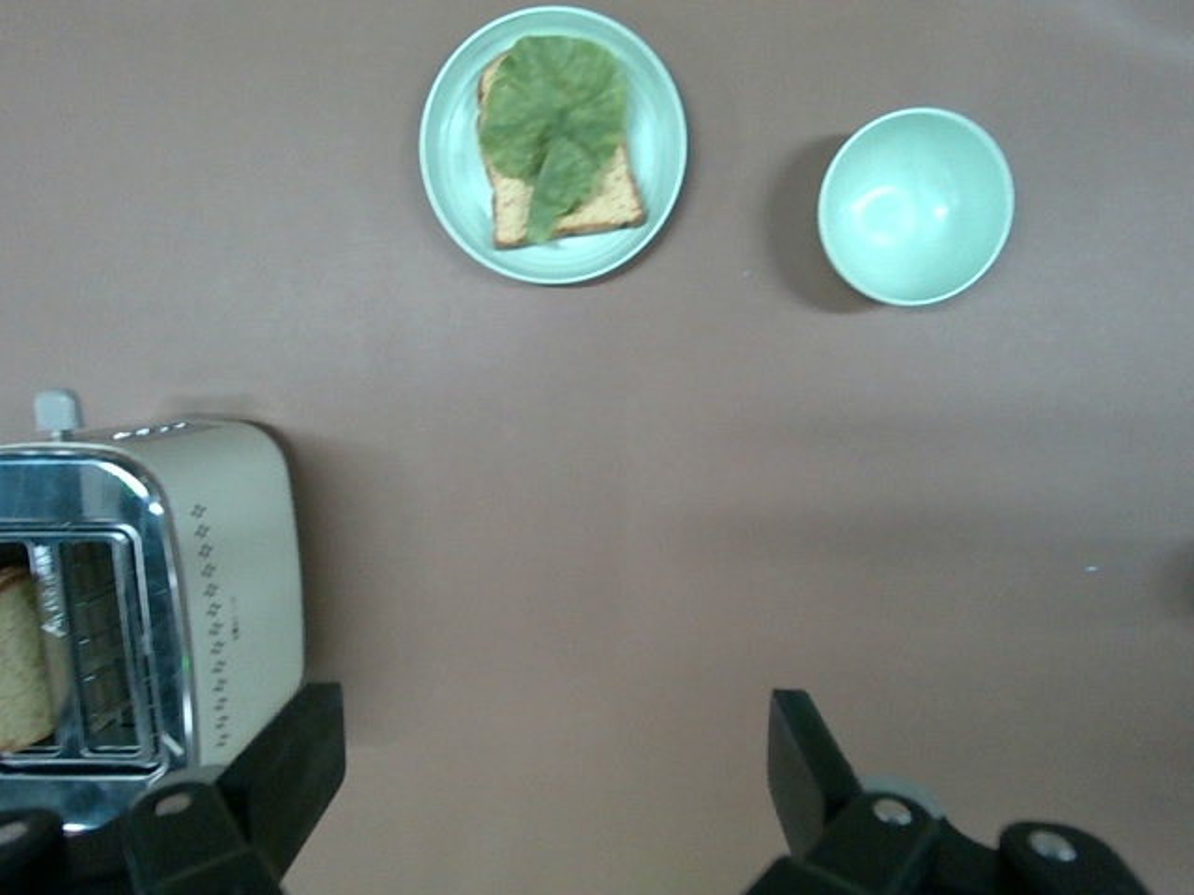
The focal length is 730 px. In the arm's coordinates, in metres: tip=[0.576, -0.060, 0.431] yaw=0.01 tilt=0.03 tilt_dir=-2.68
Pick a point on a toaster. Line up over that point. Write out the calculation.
Toaster: pixel (155, 536)
Going straight down, the gripper lands at: (607, 476)
Error right in the image ≈ -0.265 m
Error up in the image ≈ -0.008 m
Image right, in the arm's axes = (cos(yaw), sin(yaw)) = (cos(0.01), sin(0.01)) = (1.000, 0.010)
Image up, in the arm's axes = (-sin(yaw), cos(yaw)) = (-0.010, 1.000)
Move = error right × image right + error up × image up = -0.265 × (1.000, 0.010) + (-0.008) × (-0.010, 1.000) = (-0.265, -0.011) m
Goal = tip + move = (0.576, -0.060) + (-0.265, -0.011) = (0.311, -0.071) m
Length of the move = √((-0.265)² + (-0.011)²) = 0.265 m
Lined up to begin with (within 0.02 m)? 0.265 ≥ 0.02, so no
